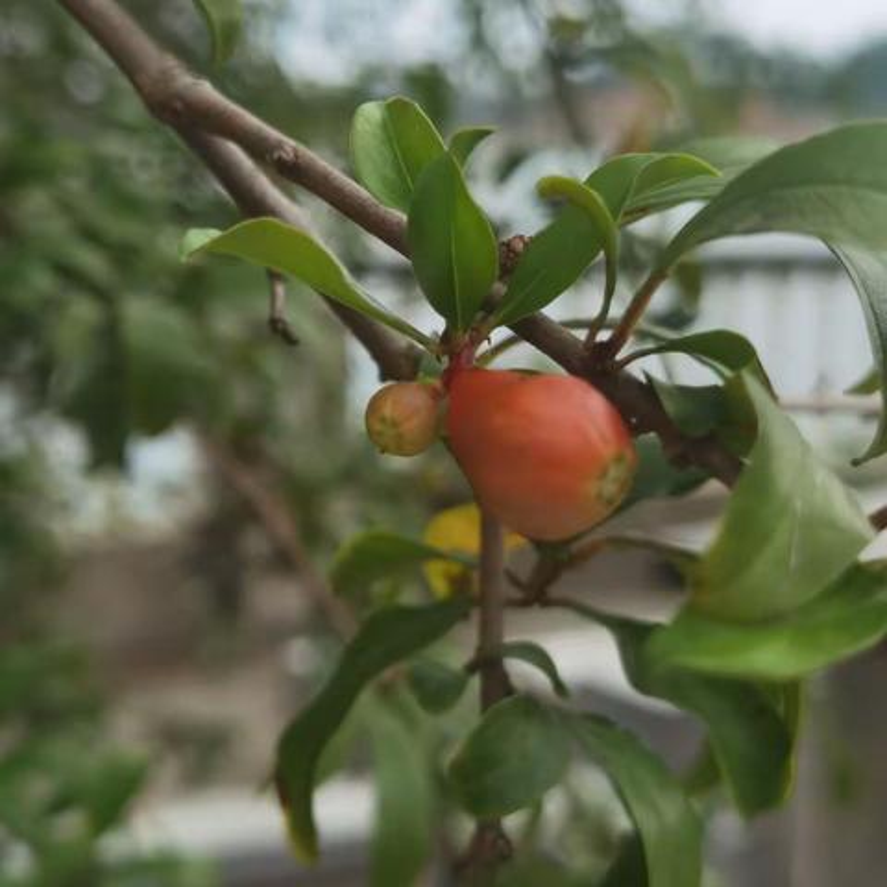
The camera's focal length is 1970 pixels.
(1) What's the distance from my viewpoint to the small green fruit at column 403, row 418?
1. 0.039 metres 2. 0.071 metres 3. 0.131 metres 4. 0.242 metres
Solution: 4.
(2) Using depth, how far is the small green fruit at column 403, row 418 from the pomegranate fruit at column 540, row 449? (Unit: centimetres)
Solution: 1.9 centimetres
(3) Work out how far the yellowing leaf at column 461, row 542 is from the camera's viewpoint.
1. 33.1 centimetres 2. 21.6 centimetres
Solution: 1.
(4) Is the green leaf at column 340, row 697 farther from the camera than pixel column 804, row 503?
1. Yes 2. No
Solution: 1.
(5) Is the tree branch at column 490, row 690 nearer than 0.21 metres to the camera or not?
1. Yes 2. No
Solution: 2.
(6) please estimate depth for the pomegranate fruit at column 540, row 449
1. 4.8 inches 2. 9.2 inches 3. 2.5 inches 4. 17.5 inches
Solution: 2.
